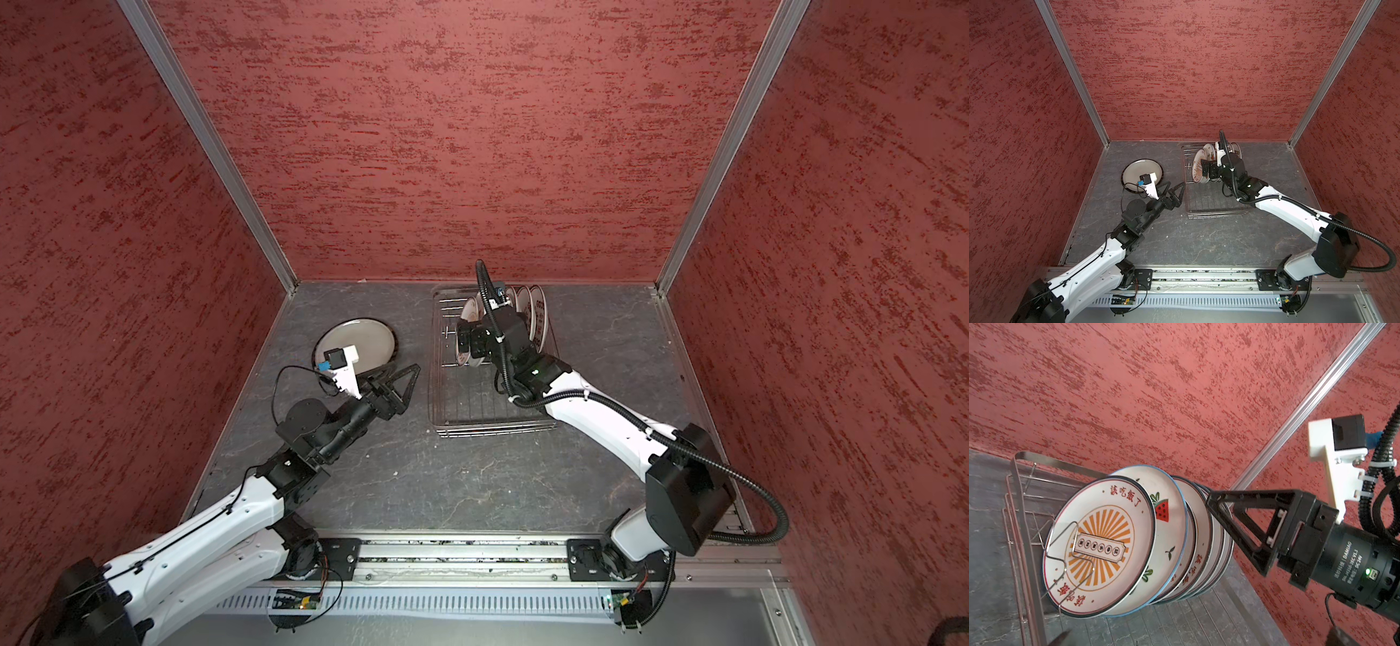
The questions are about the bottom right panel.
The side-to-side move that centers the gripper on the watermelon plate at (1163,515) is 49 mm to the left.
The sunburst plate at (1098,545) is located 288 mm from the end effector's fingertips.
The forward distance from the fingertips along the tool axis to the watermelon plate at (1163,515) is 250 mm.
